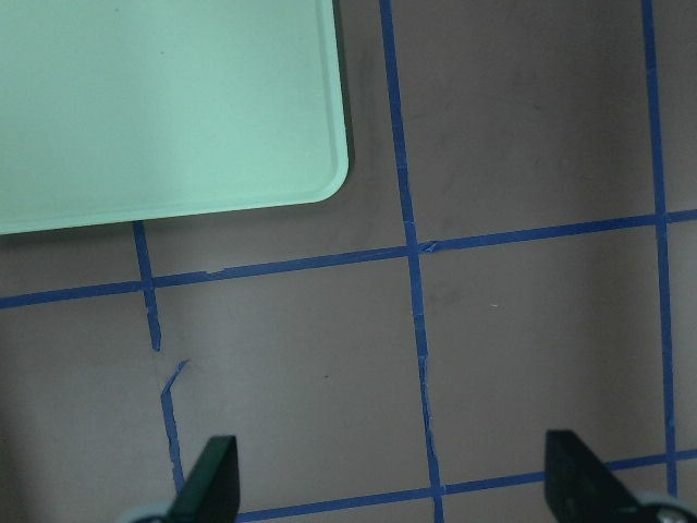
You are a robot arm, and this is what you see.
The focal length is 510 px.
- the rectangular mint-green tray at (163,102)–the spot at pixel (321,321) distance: 0.240 metres
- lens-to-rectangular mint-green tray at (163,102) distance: 0.439 metres
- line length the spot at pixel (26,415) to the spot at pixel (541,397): 0.492 metres
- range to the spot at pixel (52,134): 0.436 metres
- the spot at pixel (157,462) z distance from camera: 0.484 metres
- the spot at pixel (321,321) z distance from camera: 0.475 metres
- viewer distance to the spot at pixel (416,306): 0.478 metres
